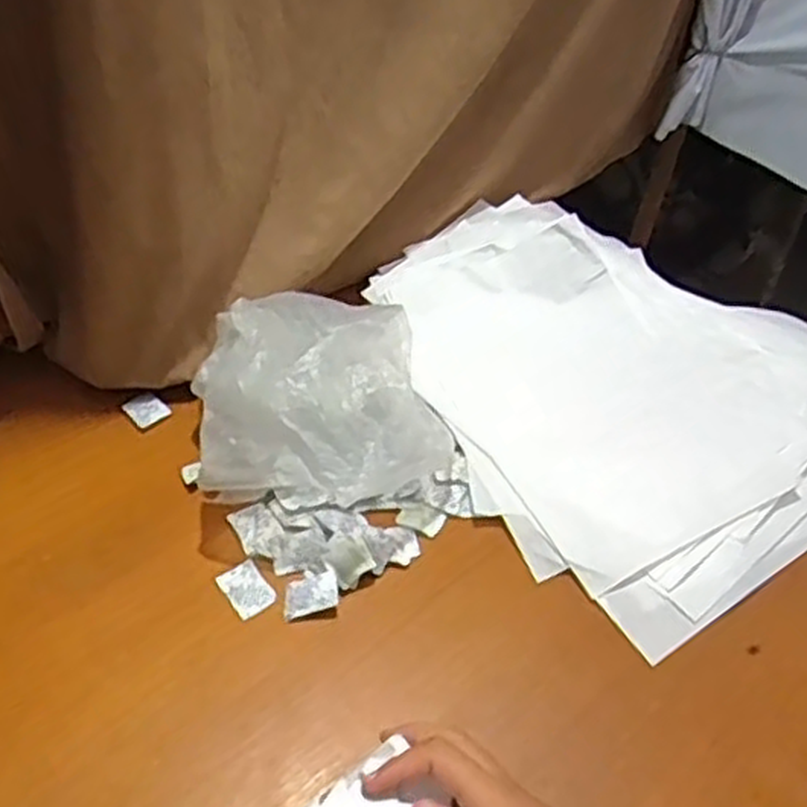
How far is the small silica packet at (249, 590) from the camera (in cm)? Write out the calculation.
Opposite edges: (232, 568), (262, 612)
Real span ≈ 3.9 cm
Span in the image = √((262 − 232)² + (612 − 568)²) = 53 px
Focal length ≈ 900 px
Depth = focal length × real span ÷ span in the image = 900 × 3.9 ÷ 53 = 66.2 cm
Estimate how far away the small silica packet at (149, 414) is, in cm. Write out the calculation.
Opposite edges: (129, 420), (162, 400)
Real span ≈ 3.4 cm
Span in the image = √((162 − 129)² + (420 − 400)²) = 39 px
Depth = focal length × real span ÷ span in the image = 900 × 3.4 ÷ 39 = 78.5 cm
